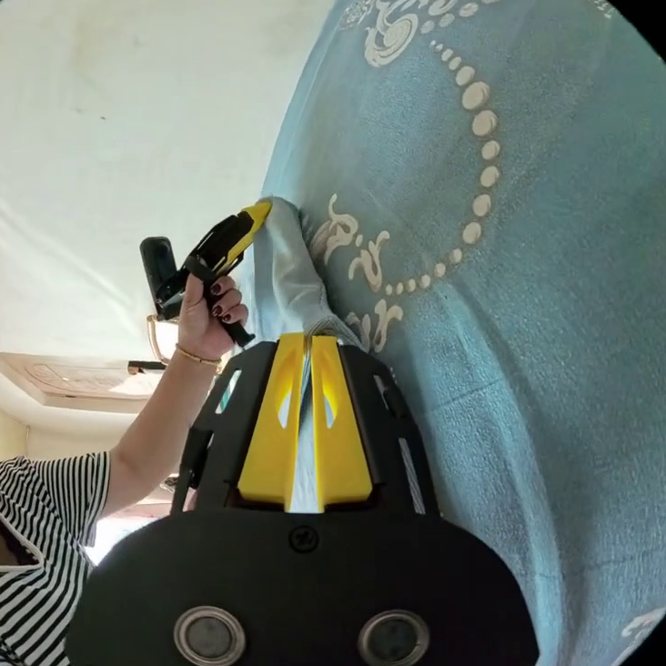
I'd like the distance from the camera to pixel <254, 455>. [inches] 2.5 inches
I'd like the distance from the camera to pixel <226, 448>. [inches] 2.5 inches
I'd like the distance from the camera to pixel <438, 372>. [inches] 5.1 inches
